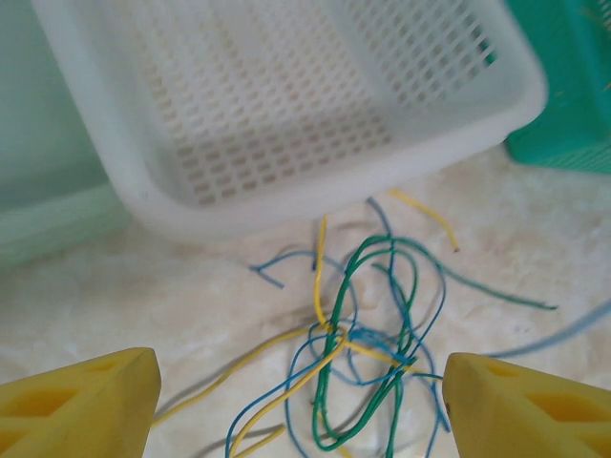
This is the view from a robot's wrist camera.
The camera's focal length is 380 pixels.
Prompt: To get to the white basket at 239,116 in this view, which way must the teal basket at 567,31 slide, left or right?
Response: left

Prompt: Retreating from the teal basket at 567,31: gripper down or up in the image?
Response: down

Prompt: When the teal basket at 567,31 is moved to the white basket at 239,116, is the motion up or down in the image?
Response: down

